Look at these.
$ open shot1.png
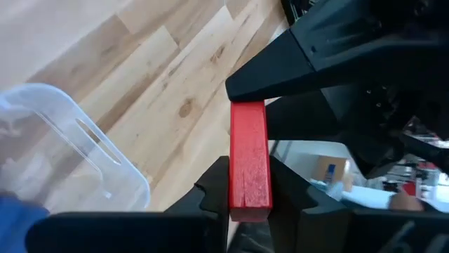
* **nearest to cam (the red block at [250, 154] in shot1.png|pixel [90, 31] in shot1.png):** the red block at [250, 154] in shot1.png
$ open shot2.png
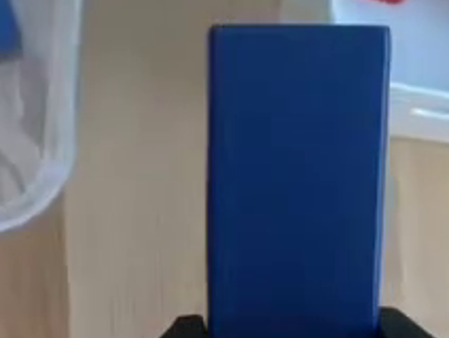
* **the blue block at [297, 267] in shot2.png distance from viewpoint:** 10 cm
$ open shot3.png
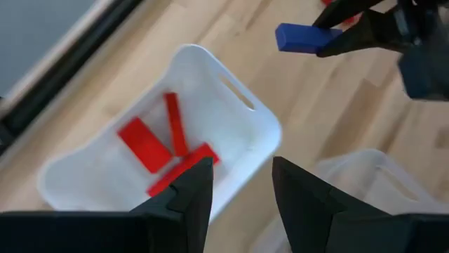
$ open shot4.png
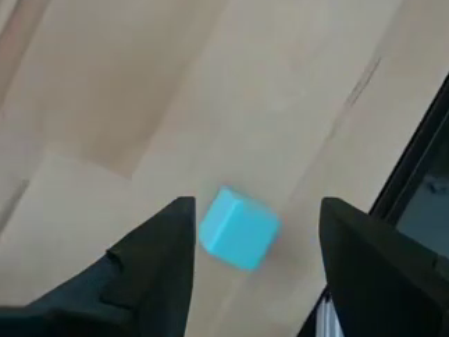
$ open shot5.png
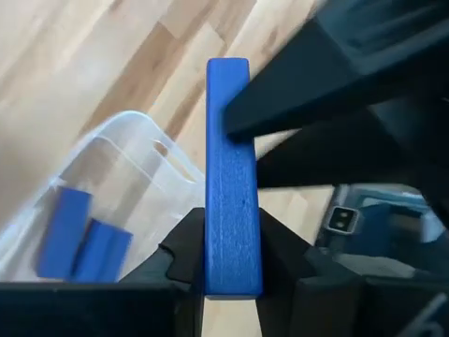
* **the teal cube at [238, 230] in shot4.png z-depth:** 25 cm
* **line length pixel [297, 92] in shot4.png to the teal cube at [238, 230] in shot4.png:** 9 cm
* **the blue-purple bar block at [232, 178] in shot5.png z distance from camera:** 9 cm
